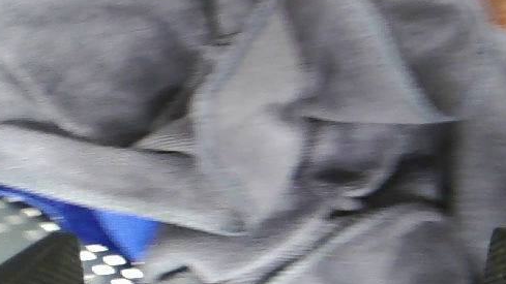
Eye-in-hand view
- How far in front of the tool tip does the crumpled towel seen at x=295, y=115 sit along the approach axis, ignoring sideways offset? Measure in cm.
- 9 cm
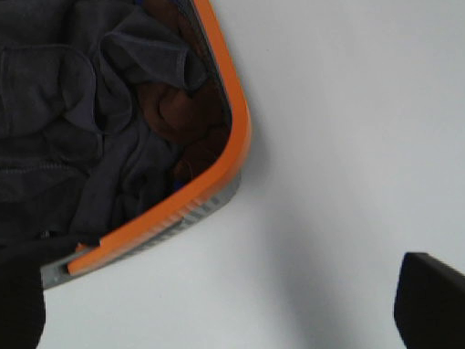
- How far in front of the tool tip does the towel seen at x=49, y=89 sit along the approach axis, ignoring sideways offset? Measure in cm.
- 29 cm
